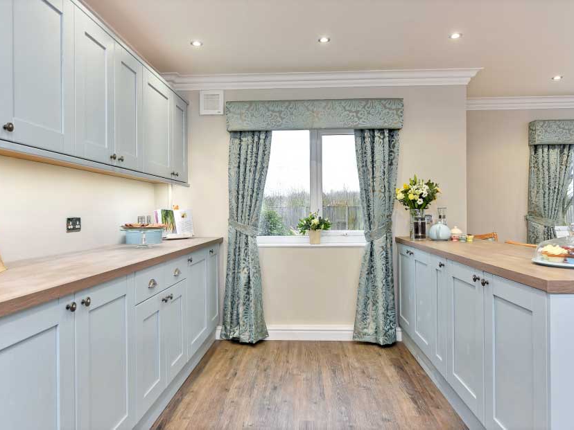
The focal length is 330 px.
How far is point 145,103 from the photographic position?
2432 millimetres

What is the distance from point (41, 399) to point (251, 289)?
6.90ft

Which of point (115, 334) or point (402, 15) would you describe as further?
point (402, 15)

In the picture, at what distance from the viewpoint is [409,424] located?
76.2 inches

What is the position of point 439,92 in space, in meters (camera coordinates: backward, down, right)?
(-3.26, -1.19, 1.47)

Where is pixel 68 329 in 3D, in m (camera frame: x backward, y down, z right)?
(-1.19, 0.41, -0.79)

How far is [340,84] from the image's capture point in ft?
10.7

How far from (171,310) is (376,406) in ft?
4.68

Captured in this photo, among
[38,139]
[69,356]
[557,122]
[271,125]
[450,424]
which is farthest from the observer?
[557,122]

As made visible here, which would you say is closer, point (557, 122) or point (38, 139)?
point (38, 139)

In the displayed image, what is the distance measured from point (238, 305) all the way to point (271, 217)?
92 centimetres

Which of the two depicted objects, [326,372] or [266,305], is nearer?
[326,372]

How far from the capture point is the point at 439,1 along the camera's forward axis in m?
2.15

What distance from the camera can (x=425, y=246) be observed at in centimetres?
248

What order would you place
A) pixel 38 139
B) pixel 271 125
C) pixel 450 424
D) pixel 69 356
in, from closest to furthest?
1. pixel 69 356
2. pixel 38 139
3. pixel 450 424
4. pixel 271 125

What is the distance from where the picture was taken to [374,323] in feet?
10.2

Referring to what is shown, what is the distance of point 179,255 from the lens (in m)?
2.23

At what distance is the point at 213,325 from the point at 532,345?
2.47 m

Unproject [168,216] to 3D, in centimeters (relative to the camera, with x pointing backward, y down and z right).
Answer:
(-297, 1, -105)

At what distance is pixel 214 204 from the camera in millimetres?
3324

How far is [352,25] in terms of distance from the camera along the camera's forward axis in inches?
94.6

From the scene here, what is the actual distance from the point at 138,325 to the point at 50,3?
1.56 m

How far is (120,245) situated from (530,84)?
4228mm
